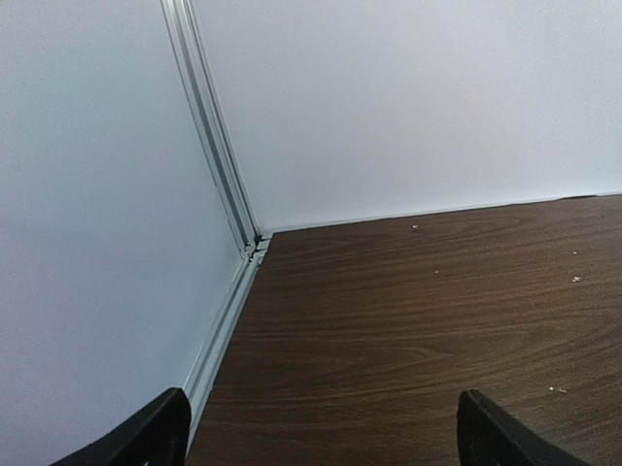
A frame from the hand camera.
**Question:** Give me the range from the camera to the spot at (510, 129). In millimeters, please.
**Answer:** 391 millimeters

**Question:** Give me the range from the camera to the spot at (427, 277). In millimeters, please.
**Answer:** 330 millimeters

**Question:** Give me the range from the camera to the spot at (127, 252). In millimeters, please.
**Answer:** 253 millimeters

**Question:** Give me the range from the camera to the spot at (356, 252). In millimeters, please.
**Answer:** 396 millimeters

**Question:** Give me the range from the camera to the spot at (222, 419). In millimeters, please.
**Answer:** 229 millimeters

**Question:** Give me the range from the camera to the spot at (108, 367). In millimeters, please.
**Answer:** 202 millimeters

